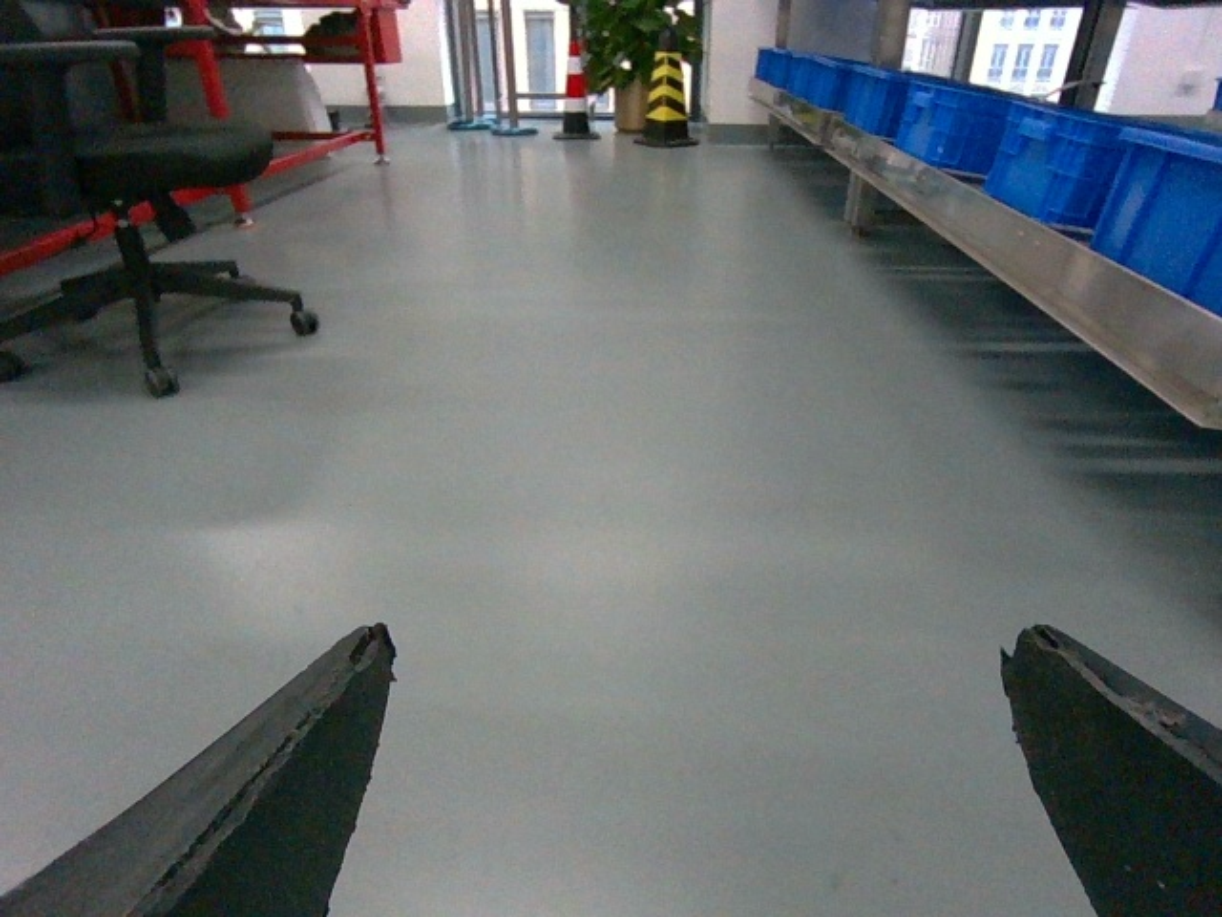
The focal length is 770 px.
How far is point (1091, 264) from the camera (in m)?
1.025
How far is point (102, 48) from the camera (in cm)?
127.5
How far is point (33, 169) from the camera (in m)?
1.343
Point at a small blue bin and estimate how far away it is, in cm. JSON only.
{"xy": [1159, 224], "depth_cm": 94.8}
